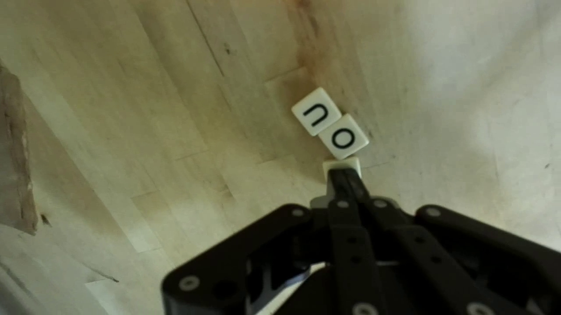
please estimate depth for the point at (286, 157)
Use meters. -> 0.177 meters.
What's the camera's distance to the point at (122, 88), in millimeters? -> 177 millimeters.
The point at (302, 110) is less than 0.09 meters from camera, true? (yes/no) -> No.
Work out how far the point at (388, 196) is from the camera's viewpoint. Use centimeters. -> 17.5 centimeters.
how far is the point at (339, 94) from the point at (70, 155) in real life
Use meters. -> 0.172 meters.
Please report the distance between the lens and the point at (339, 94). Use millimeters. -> 156 millimeters.
